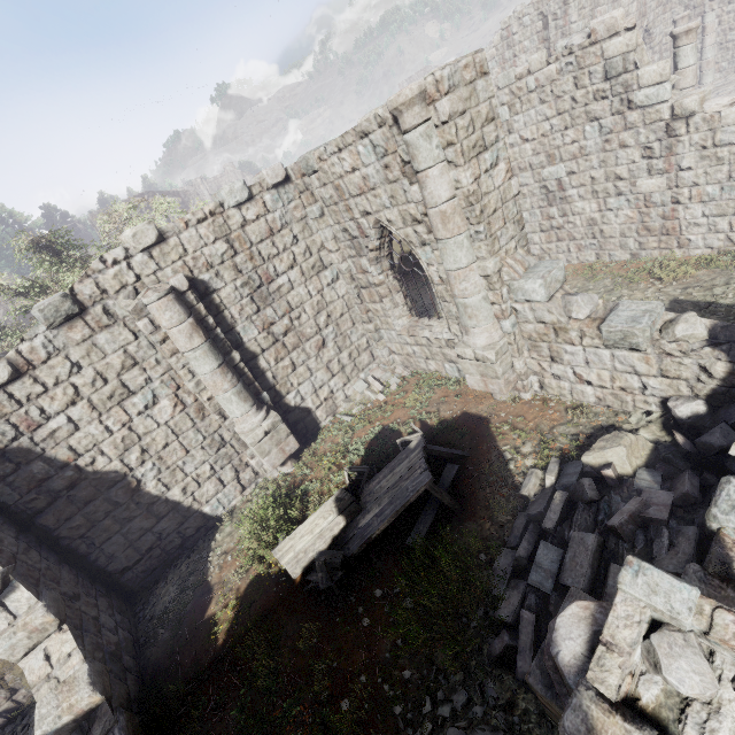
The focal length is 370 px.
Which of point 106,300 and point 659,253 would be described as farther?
point 659,253

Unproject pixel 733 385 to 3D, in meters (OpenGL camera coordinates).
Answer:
(5.42, -0.26, -5.45)

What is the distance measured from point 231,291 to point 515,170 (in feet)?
33.1

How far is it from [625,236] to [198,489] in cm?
1406

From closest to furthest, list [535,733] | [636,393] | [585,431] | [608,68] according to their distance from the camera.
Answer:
1. [535,733]
2. [636,393]
3. [585,431]
4. [608,68]

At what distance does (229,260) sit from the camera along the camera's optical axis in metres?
8.79

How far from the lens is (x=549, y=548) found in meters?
5.18

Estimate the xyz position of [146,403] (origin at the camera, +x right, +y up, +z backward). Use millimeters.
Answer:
(-4930, -807, -8195)

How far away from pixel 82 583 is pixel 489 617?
313 inches

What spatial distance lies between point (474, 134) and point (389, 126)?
1.50 metres

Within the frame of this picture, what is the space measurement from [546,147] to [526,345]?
24.3ft

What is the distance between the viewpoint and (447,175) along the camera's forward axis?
20.5 ft

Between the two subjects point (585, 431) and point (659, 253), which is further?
point (659, 253)

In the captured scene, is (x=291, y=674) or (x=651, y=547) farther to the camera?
(x=291, y=674)

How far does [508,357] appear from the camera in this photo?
7918 mm

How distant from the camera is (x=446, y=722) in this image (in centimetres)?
455

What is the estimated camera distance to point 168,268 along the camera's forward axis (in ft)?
26.3

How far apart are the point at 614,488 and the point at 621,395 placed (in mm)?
2109

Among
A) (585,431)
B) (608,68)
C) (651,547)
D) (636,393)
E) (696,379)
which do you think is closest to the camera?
(651,547)

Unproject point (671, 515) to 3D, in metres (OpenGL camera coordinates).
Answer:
(3.97, -1.93, -4.81)

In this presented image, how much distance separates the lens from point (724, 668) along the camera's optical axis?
257cm

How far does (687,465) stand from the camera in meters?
5.65

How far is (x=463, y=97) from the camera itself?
5.74 meters
